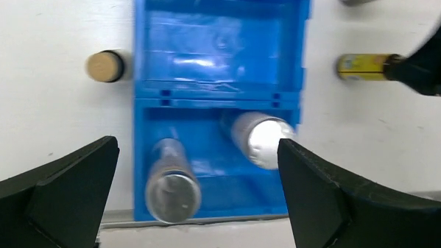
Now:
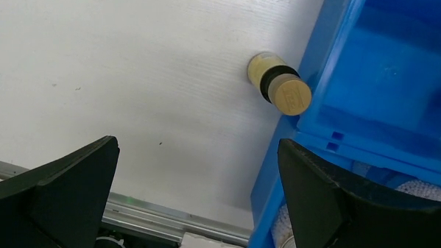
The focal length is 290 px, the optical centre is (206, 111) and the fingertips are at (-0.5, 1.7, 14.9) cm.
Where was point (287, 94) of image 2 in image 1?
[96, 64]
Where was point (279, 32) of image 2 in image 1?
[121, 31]
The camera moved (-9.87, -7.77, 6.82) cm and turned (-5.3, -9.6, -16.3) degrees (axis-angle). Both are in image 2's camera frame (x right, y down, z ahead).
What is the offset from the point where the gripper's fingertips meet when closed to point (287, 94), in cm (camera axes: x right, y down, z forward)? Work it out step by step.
In image 1: (96, 64)
Lens distortion: small
With the camera's turn undone = (96, 64) rotated by (5.3, 9.6, 16.3) degrees = (167, 17)
Disparity in x = 167 − 287 = -120 px
Pixels from centre = 167 − 206 = -39 px
Depth = (focal length × move right − pixels from centre × move ahead) / disparity = (290 × (-9.87) − (-39) × 6.82) / (-120) = (-2862.3 − (-265.98)) / (-120) = -2596.32 / (-120) = 21.6 cm
Right of the camera = (x − centre x) × depth / focal length = (287 − 206) × 21.6 / 290 = 6.0 cm
Down from the camera = (y − centre y) × depth / focal length = (94 − 111) × 21.6 / 290 = -1.3 cm
Offset = (right, down, depth) − fingertips = (6.0, -1.3, 21.6) − (-0.5, 1.7, 14.9) = (6.5, -3.0, 6.7) cm
If I closed now, would that point be between the fingertips? no
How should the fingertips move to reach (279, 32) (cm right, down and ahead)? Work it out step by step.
In image 1: (121, 31)
Lens distortion: small
With the camera's turn undone = (121, 31) rotated by (5.3, 9.6, 16.3) degrees = (199, -10)
Disparity in x = 199 − 279 = -80 px
Pixels from centre = 199 − 206 = -7 px
Depth = (focal length × move right − pixels from centre × move ahead) / disparity = (290 × (-9.87) − (-7) × 6.82) / (-80) = (-2862.3 − (-47.74)) / (-80) = -2814.56 / (-80) = 35.2 cm
Right of the camera ≈ 8.9 cm
Down from the camera ≈ -9.7 cm
Offset = (right, down, depth) − fingertips = (8.9, -9.7, 35.2) − (-0.5, 1.7, 14.9) = (9.4, -11.4, 20.3) cm
If I closed now, would that point be between the fingertips? no
